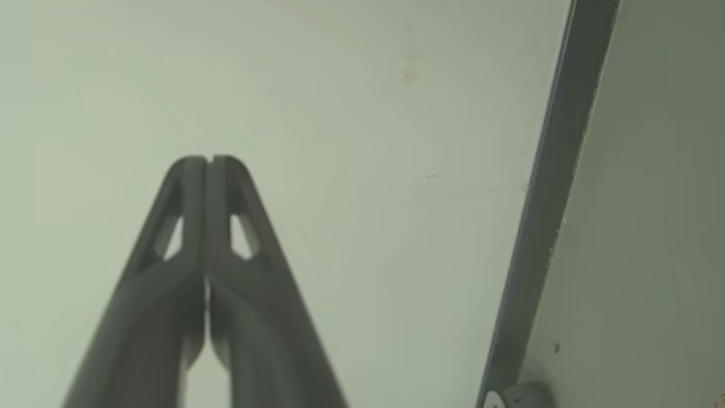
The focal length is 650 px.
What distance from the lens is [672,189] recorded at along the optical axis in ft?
2.152

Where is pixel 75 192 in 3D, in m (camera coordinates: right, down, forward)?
(-0.281, -0.011, 0.589)

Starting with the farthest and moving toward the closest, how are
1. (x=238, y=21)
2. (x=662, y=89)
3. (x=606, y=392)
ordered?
(x=606, y=392) > (x=662, y=89) > (x=238, y=21)

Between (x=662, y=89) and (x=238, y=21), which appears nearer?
(x=238, y=21)

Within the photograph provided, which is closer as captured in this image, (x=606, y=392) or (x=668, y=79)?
(x=668, y=79)

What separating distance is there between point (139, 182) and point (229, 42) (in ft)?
0.547

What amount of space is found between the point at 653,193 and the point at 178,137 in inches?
18.15

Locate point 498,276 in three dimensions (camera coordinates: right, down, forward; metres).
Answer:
(0.158, 0.086, 0.833)

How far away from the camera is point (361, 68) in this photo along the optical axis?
620 mm

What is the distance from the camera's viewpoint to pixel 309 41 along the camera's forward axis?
1.925 feet

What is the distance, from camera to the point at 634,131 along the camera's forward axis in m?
0.690

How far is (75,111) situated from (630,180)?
0.552m

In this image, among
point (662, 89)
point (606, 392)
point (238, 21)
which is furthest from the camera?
point (606, 392)

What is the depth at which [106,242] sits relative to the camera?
62.9cm

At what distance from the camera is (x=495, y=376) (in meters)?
0.932

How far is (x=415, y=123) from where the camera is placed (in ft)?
2.211

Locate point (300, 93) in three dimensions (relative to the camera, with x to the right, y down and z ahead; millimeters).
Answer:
(-62, -108, 613)

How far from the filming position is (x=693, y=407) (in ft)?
2.187

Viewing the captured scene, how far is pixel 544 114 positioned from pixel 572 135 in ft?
0.156

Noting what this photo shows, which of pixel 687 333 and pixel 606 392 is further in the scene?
pixel 606 392

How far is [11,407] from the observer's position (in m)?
0.701

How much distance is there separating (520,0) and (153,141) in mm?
376

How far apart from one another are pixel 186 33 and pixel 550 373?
628 mm
